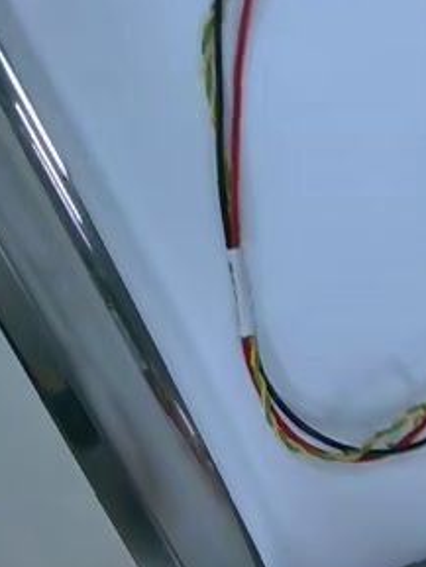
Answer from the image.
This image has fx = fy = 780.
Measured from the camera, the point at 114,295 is 21.5 centimeters away.
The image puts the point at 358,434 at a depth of 20.8 centimeters.
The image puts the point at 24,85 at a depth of 21.4 centimeters.
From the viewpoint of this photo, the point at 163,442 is 20.7 centimeters away.
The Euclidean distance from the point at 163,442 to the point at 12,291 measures 5.6 centimeters.
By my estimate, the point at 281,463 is 21.4 centimeters from the camera.
